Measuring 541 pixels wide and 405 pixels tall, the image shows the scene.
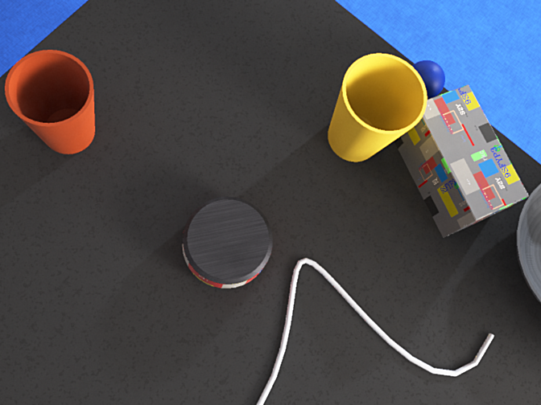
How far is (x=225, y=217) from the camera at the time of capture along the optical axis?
1.945ft

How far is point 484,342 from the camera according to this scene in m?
0.628

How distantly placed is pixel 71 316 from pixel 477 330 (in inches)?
15.82

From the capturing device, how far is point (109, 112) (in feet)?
2.105

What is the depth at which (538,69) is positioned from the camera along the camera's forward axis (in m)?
1.770

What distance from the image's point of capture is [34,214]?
60.4 cm

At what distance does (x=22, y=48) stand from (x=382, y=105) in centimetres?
120.8

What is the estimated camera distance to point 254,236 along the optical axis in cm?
59.2

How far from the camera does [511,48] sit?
5.826ft

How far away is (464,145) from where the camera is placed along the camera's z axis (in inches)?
23.68

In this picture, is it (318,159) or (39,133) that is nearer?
(39,133)

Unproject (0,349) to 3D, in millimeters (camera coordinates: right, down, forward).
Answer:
(-241, 131, 568)

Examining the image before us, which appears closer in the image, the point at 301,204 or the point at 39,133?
the point at 39,133

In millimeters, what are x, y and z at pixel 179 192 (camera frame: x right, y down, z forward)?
(-91, -10, 629)

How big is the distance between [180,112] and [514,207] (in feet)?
1.236

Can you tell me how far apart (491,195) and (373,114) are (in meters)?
0.152

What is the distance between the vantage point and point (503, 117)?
1710 mm

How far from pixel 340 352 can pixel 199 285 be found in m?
0.153

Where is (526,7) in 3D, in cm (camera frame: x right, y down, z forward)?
(76.0, -58.1, 182.2)

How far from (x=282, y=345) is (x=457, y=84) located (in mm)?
1316
